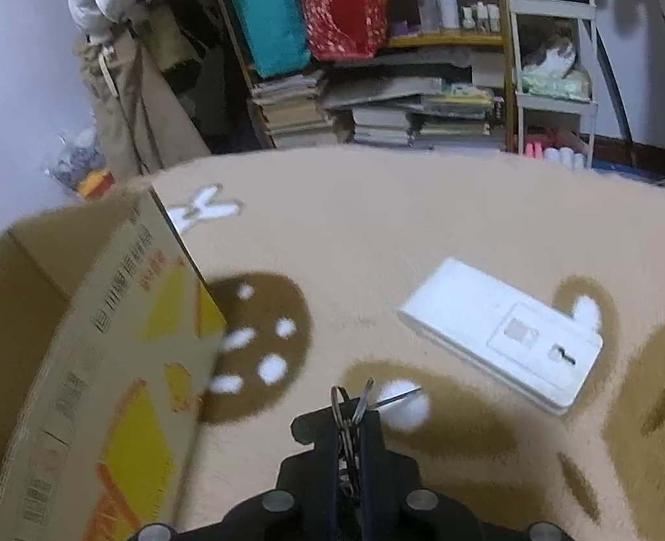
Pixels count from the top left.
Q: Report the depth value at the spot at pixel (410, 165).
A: Approx. 35.1 centimeters.
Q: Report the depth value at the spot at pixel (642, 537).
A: Approx. 10.4 centimeters.
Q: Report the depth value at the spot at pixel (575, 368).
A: Approx. 16.3 centimeters.
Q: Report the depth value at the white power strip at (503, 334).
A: Approx. 18.8 centimeters.
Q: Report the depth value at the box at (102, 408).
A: Approx. 12.9 centimeters.
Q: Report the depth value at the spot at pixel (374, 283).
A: Approx. 24.8 centimeters.
